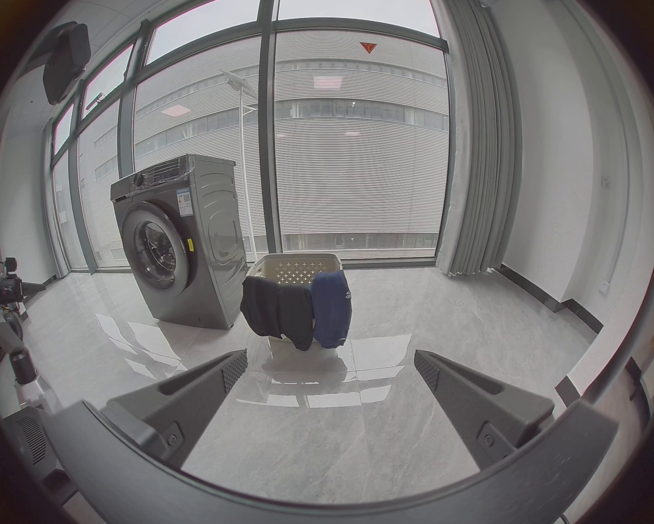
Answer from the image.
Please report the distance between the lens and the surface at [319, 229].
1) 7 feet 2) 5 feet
2
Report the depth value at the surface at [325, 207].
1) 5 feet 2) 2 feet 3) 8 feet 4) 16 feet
1
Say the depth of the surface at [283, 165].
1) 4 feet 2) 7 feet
1
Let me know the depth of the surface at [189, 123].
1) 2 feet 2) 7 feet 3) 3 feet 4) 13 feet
3
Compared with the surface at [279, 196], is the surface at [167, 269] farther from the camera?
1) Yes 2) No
2
